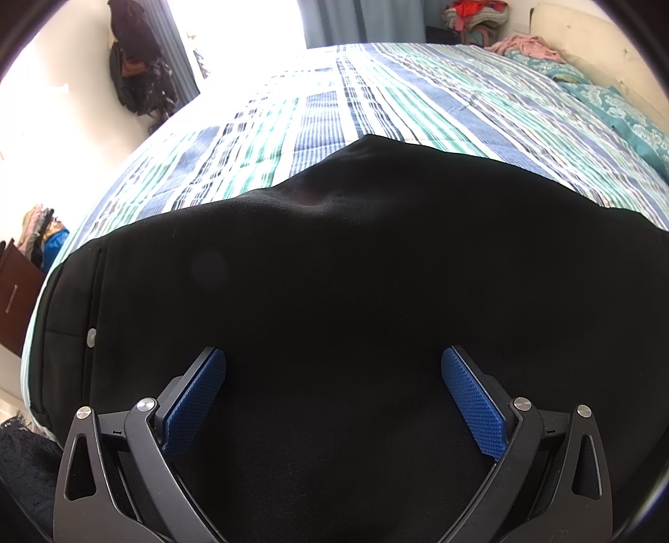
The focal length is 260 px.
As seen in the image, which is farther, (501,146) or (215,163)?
(215,163)

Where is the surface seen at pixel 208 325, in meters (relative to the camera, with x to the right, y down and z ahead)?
(-0.059, 0.023, 0.112)

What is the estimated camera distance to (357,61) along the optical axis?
623 millimetres

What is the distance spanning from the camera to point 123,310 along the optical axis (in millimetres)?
110

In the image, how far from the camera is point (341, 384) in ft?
0.325

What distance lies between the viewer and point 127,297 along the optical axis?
0.112 m

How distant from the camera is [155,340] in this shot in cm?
10.8

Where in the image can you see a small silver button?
[91,336]

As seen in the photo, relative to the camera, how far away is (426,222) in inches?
5.10

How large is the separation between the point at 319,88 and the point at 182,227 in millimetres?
465

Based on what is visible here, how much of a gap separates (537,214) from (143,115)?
105.75 inches

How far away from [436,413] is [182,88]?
278.4 centimetres

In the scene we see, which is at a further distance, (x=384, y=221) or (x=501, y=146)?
(x=501, y=146)

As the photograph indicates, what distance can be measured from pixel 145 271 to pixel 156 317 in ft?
0.090

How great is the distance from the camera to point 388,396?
9.5cm

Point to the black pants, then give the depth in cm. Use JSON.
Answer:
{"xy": [356, 272], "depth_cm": 12.0}

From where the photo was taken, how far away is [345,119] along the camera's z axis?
28.5 cm

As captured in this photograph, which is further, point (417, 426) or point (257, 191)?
point (257, 191)

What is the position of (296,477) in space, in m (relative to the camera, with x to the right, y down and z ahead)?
(-0.014, 0.080, 0.079)
